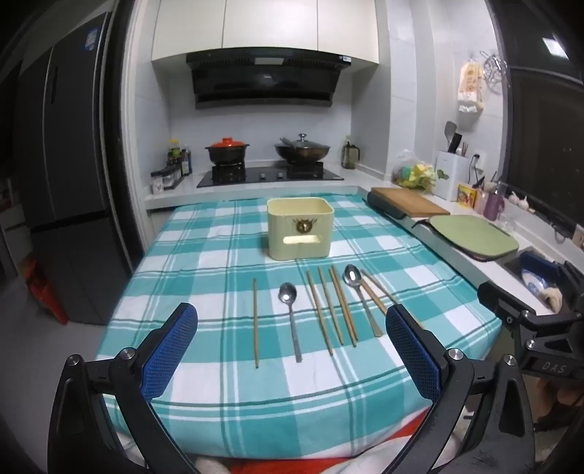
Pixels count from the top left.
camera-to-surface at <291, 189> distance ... 995 millimetres
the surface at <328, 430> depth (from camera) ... 215 millimetres
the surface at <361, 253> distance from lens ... 601 millimetres
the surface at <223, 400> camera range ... 245 millimetres
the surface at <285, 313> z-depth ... 411 millimetres
